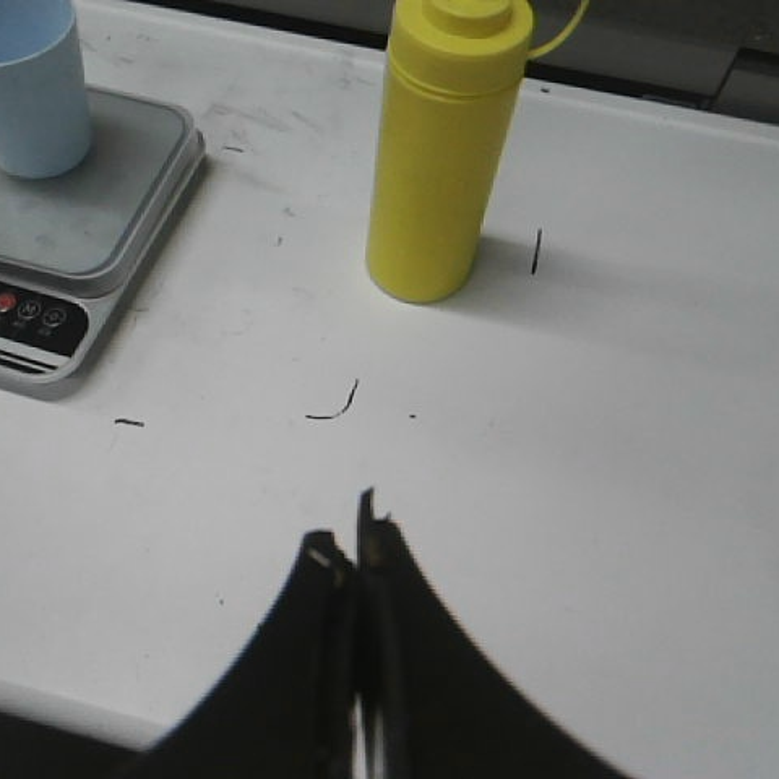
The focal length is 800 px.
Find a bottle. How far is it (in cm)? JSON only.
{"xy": [458, 52], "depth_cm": 32.7}
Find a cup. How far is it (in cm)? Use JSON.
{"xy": [4, 81], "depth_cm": 38.6}
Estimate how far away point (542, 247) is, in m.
0.495
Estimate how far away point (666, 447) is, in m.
0.418
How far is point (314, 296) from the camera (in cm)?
46.6
